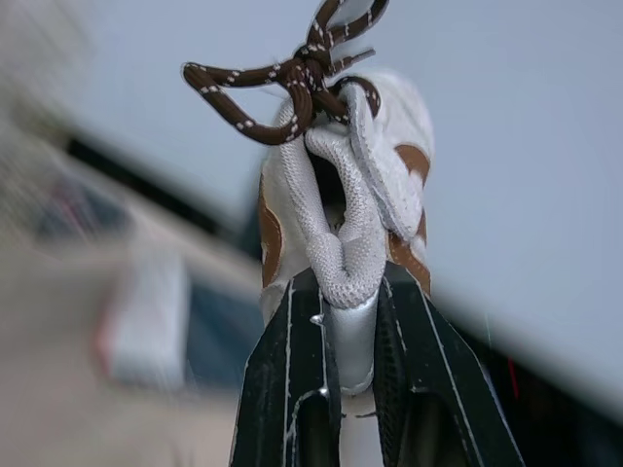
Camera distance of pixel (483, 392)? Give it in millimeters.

about 60 millimeters

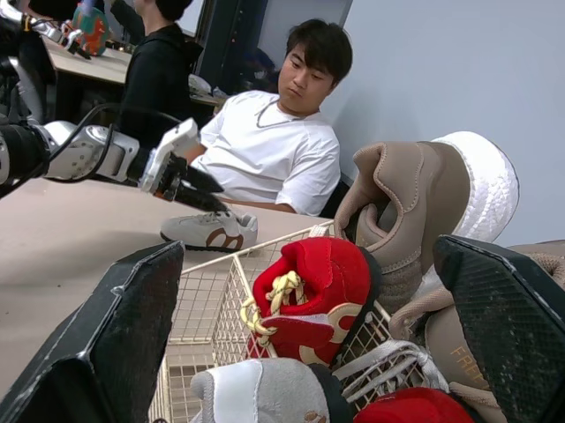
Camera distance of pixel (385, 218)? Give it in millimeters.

about 281 millimeters

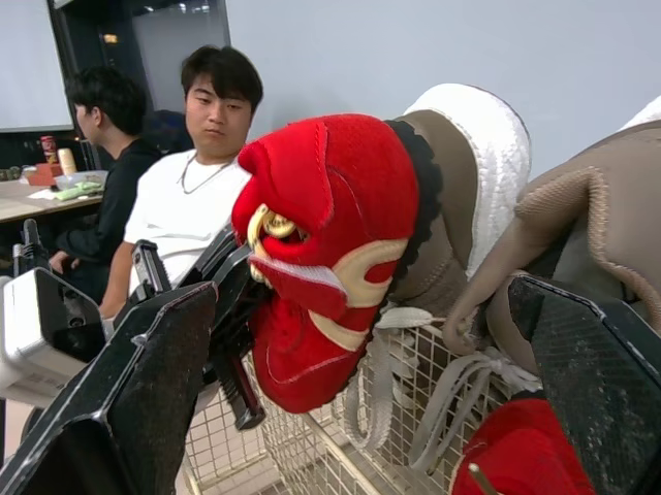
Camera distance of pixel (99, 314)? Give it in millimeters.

about 205 millimeters

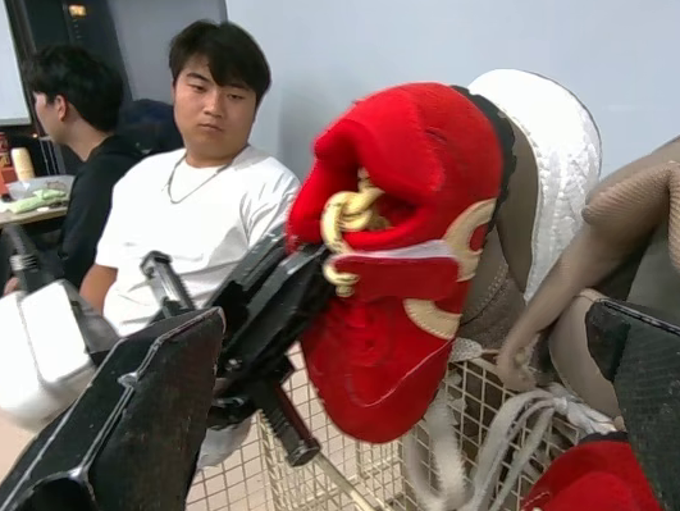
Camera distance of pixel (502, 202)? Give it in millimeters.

about 188 millimeters

